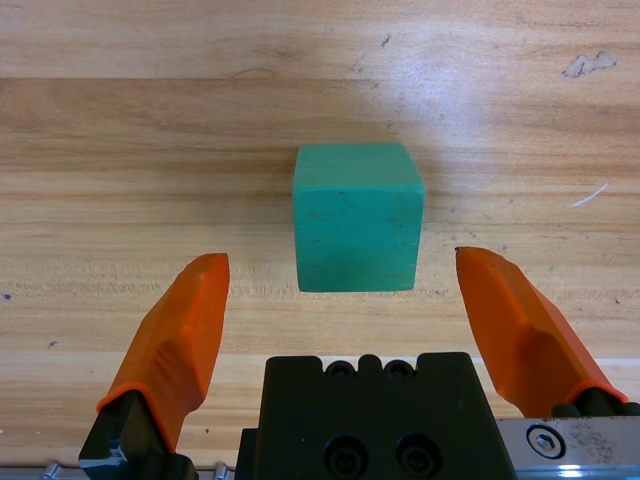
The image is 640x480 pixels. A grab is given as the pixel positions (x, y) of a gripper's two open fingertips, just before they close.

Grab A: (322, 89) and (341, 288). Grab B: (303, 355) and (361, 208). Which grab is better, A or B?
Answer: A

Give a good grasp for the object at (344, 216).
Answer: [[269, 203], [433, 202]]

